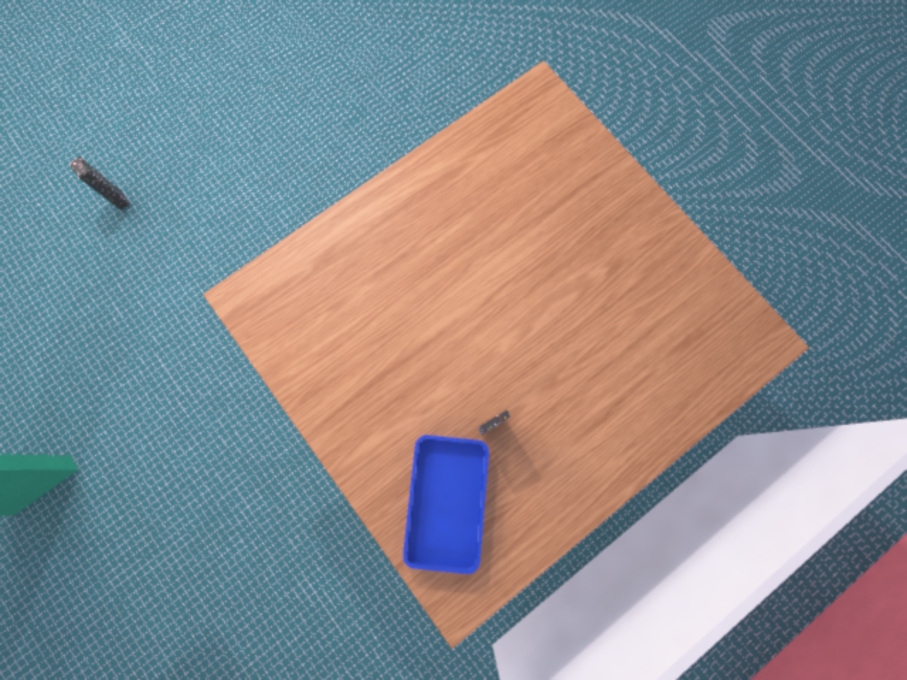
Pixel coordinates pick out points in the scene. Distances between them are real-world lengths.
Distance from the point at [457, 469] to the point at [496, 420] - 0.16 metres
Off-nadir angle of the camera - 13 degrees
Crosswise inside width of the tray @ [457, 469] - 0.14 metres
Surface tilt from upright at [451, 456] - 90 degrees
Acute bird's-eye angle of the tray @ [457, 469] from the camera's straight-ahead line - 5 degrees
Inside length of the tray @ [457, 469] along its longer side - 0.25 metres
